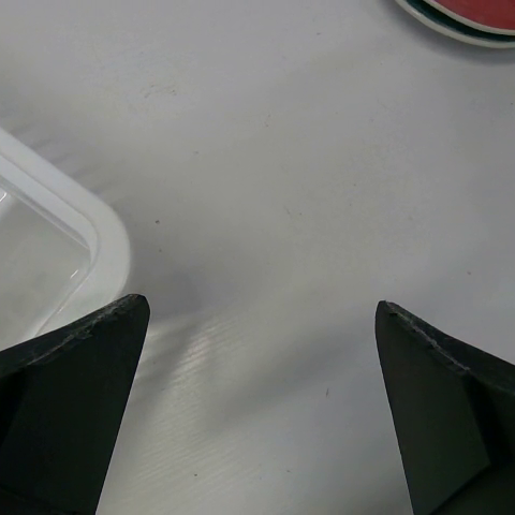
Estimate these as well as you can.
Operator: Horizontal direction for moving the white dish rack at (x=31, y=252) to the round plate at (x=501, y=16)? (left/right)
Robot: right
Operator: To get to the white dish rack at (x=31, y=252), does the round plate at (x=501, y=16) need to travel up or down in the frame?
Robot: down
